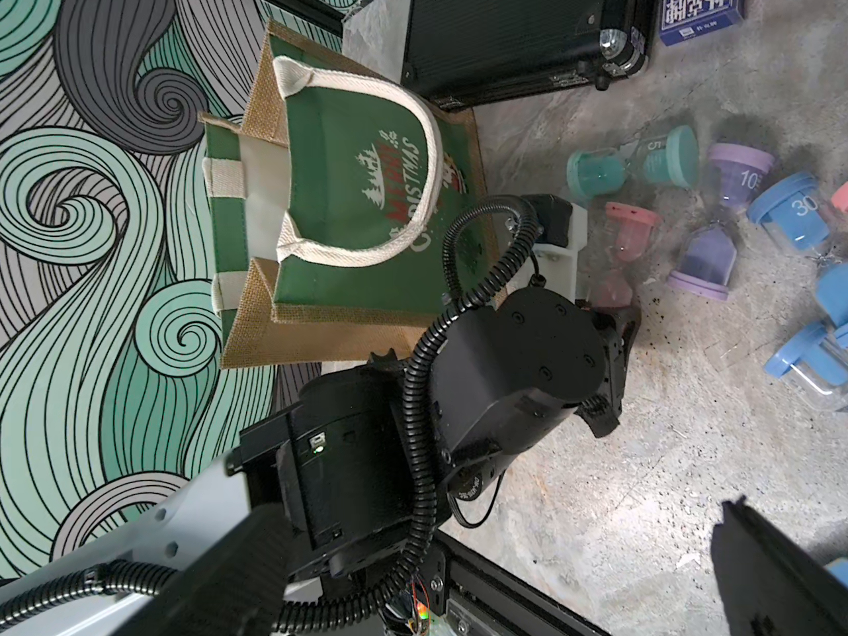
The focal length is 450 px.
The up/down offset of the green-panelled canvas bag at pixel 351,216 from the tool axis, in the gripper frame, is 0.035 m down.
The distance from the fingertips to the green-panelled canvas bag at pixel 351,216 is 0.315 m.
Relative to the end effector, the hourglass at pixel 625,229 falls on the right.
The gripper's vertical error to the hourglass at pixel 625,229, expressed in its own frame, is 0.053 m down.
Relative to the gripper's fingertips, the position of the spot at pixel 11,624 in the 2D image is lower.
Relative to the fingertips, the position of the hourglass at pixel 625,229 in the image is higher.
